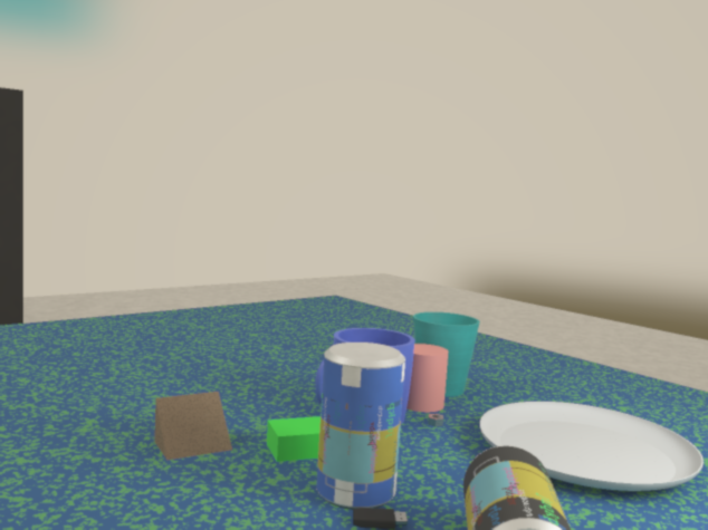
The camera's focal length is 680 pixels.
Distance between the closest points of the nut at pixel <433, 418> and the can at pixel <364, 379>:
6.1 in
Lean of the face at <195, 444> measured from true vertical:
47 deg
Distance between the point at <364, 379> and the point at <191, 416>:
8.3 in
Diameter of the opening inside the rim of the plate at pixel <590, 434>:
8.1 in
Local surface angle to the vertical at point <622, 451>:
90 deg
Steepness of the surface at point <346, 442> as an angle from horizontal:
90 deg
